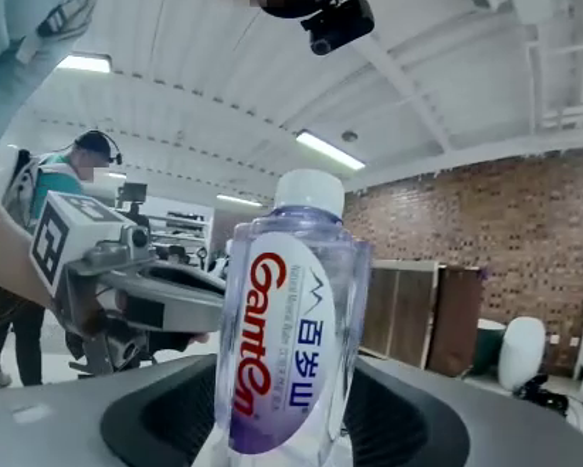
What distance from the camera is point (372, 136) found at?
2903 millimetres

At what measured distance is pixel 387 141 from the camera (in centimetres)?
294.1

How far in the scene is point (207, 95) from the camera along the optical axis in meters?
2.297

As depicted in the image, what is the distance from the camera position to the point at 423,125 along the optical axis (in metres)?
2.442

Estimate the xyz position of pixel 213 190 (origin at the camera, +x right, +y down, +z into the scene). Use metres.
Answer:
(-2.041, -1.148, 5.452)

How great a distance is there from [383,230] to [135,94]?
3974 millimetres

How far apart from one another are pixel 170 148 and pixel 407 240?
4232 millimetres

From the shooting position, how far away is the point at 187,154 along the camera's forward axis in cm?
372.7

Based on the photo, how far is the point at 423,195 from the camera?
284.0 centimetres

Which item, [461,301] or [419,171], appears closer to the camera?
[461,301]

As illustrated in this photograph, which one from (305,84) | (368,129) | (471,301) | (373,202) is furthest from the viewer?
(373,202)

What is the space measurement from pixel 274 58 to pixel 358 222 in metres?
2.776

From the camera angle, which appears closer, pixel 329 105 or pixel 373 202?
pixel 329 105

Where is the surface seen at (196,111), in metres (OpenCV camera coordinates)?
(-1.247, -1.661, 2.573)

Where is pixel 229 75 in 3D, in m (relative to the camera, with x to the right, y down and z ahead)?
(-0.645, -1.699, 2.009)

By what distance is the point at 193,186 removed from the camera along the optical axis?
5.249 m

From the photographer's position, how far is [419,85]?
1.856 meters

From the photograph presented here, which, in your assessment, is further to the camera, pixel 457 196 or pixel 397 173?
pixel 397 173

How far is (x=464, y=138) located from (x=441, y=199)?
923mm

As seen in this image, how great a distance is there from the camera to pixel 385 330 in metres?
1.782

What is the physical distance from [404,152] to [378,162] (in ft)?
1.688

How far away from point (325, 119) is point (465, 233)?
229.3cm

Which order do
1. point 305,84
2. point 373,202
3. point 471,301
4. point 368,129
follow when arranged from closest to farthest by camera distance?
1. point 471,301
2. point 305,84
3. point 368,129
4. point 373,202
